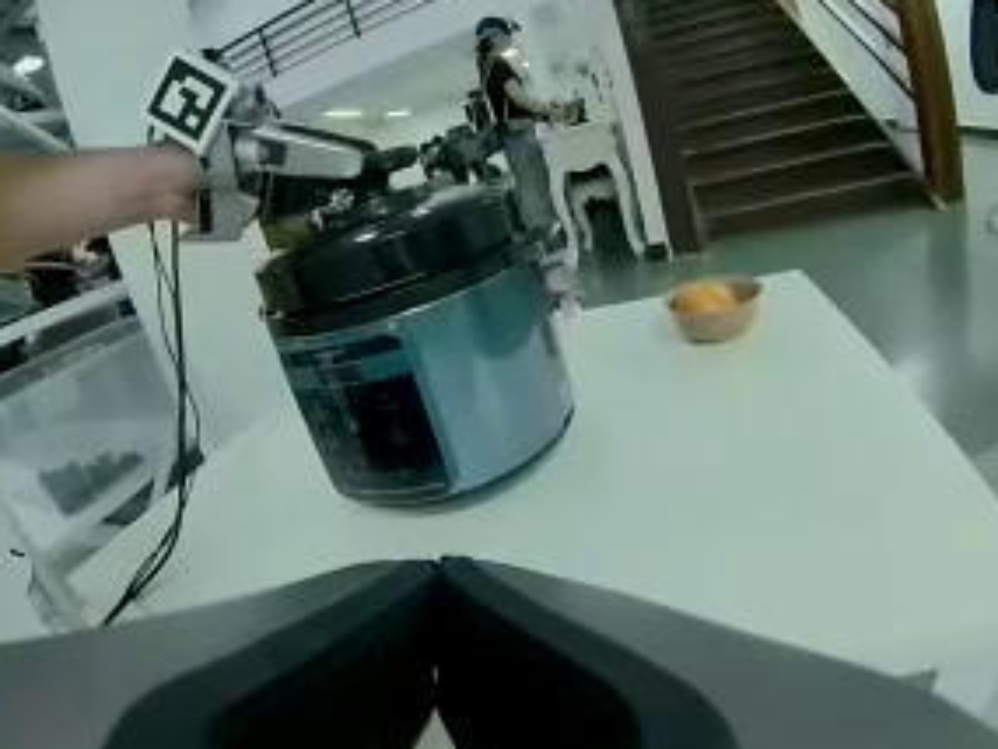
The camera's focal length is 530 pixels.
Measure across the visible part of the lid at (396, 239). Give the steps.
Physical span ~ 20.9 cm
Endpoints: (261, 279), (514, 206)
Apparent span = sqrt((514 - 261)**2 + (279 - 206)**2) = 263 px
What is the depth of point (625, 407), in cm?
50.5
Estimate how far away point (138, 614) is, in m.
0.410
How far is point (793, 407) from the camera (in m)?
0.408
